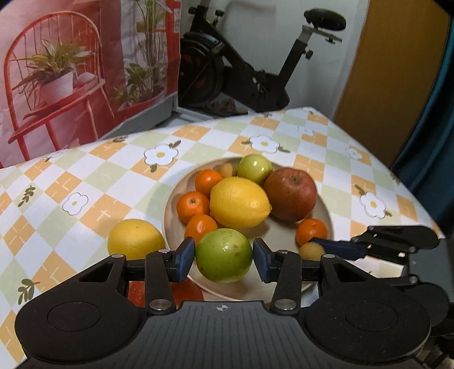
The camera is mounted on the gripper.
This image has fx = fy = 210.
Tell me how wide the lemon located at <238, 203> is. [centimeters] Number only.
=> 6
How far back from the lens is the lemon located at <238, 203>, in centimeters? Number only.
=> 21
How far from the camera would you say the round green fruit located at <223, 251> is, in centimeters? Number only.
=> 13
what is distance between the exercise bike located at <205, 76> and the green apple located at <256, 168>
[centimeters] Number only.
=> 110
